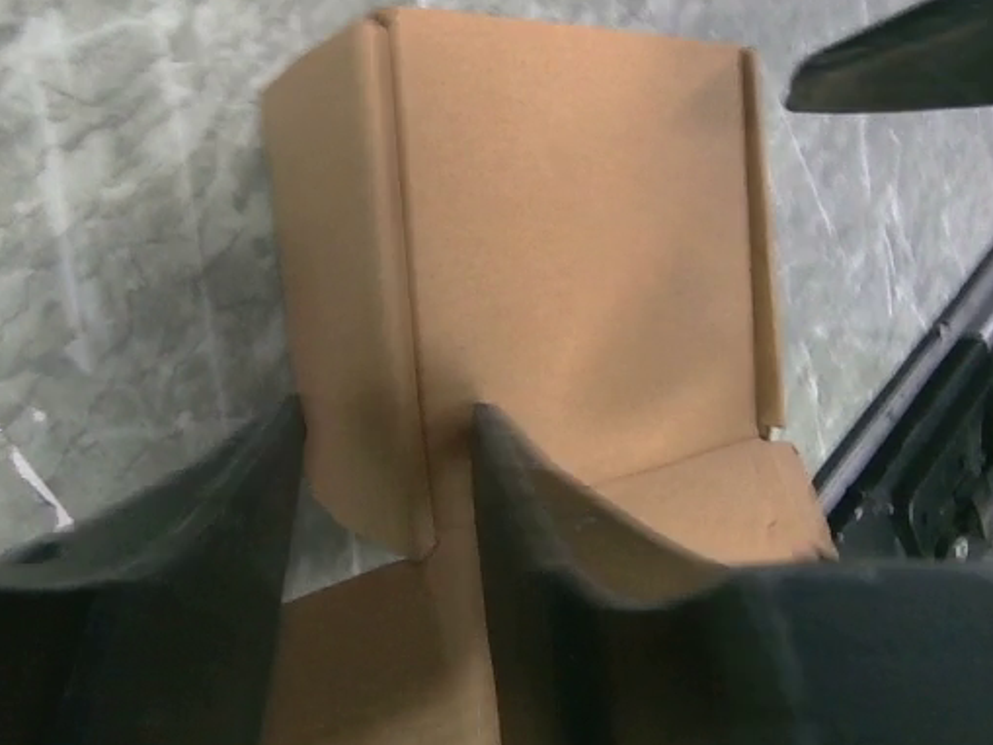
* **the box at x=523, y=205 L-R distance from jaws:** right 3 cm
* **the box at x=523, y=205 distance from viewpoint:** 15 cm
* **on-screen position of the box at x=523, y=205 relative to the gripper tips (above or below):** above
